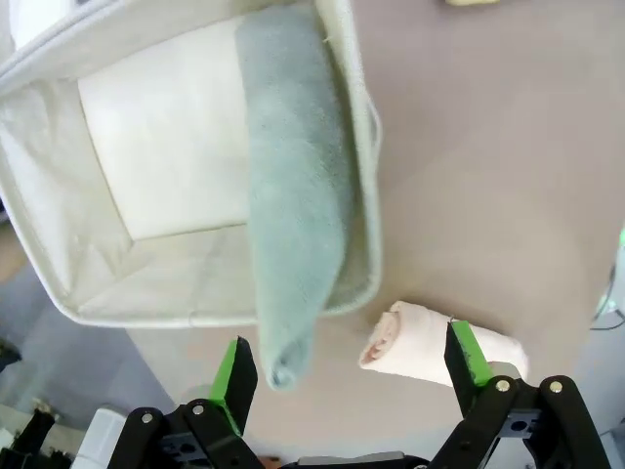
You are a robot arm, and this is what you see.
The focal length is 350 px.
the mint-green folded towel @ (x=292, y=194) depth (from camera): 18.9 cm
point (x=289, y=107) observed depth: 20.7 cm
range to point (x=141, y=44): 24.7 cm
